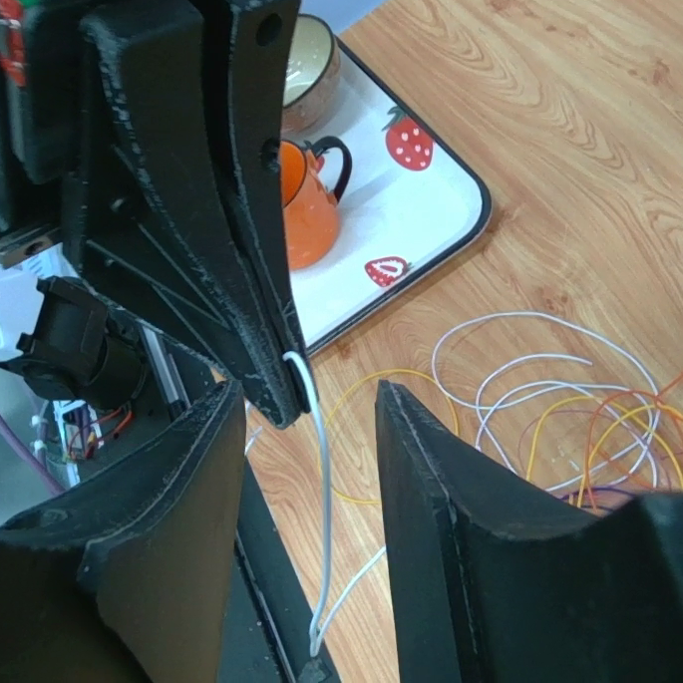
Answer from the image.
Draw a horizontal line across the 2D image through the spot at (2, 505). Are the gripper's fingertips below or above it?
above

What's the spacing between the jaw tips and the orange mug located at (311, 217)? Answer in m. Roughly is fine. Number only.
0.41

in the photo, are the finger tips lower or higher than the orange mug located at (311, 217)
lower

